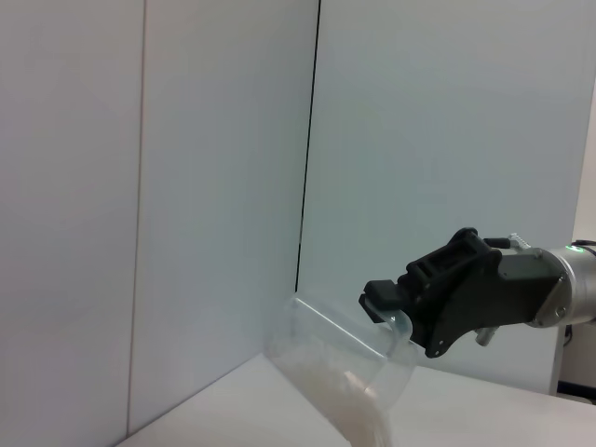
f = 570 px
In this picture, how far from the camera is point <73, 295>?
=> 519 millimetres
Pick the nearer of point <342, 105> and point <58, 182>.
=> point <58, 182>
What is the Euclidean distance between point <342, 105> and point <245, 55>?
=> 225 millimetres
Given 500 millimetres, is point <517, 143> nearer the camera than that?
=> no
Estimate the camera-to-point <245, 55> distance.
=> 732 millimetres
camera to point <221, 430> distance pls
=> 641 millimetres
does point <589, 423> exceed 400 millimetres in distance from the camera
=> yes
